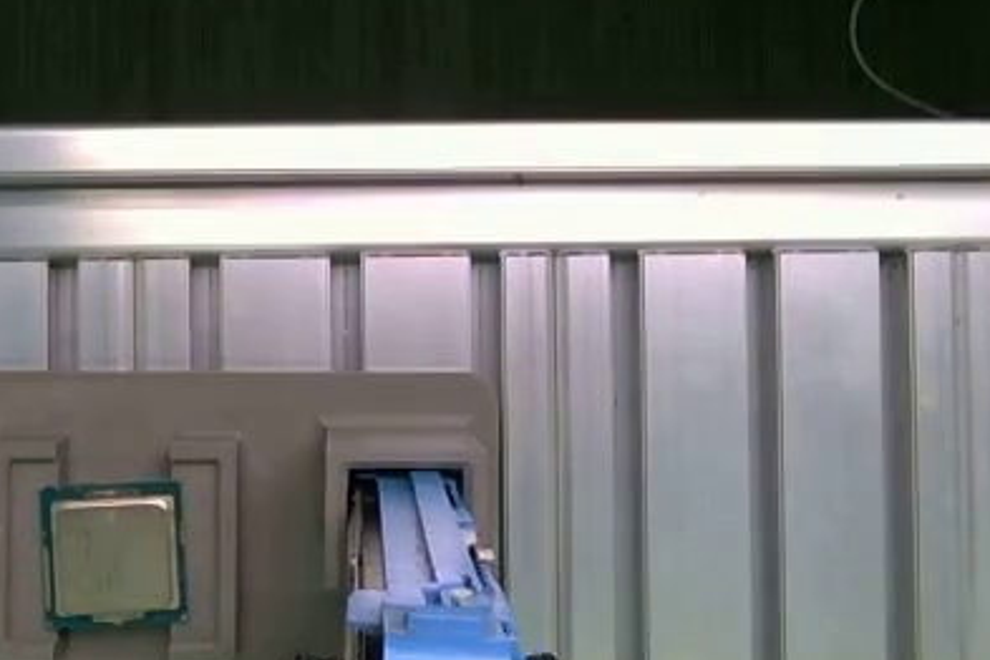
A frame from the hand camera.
- the processor chip at [114, 557] broader than 6 centimetres
(A) No
(B) Yes
- (A)
